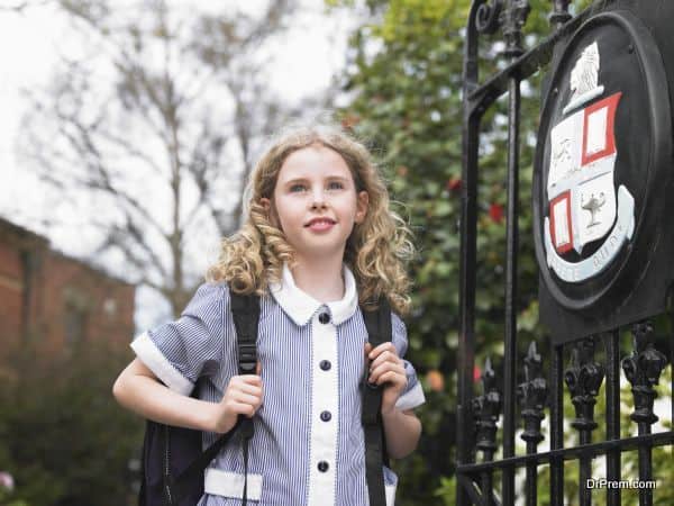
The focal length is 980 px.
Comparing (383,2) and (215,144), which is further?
(215,144)

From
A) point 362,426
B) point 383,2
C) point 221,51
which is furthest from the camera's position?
point 221,51

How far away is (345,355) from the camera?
2.41 meters

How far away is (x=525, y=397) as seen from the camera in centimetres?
236

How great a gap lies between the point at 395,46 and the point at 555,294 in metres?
4.04

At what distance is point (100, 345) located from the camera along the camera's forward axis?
22.0m

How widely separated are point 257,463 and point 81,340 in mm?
22025

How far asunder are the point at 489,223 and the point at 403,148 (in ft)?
2.38

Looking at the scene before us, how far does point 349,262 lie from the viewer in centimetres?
267

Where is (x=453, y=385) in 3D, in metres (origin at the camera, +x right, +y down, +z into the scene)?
(0.59, 0.67, 5.00)

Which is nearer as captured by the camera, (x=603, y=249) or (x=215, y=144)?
(x=603, y=249)

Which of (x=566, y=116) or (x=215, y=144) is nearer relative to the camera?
(x=566, y=116)

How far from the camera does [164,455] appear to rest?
7.72 feet

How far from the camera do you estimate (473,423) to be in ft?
8.96

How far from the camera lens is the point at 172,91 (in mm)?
17062

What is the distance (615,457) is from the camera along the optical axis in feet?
6.57

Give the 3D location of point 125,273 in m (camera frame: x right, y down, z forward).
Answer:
(-3.76, 0.37, 17.41)

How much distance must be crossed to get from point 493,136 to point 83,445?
1570cm

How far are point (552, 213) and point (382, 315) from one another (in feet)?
1.80

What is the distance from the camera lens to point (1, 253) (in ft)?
72.3

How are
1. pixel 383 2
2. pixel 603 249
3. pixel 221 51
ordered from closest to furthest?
pixel 603 249 → pixel 383 2 → pixel 221 51

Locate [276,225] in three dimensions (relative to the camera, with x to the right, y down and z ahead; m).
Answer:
(-0.16, -0.07, 2.60)

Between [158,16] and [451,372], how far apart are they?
12915 millimetres
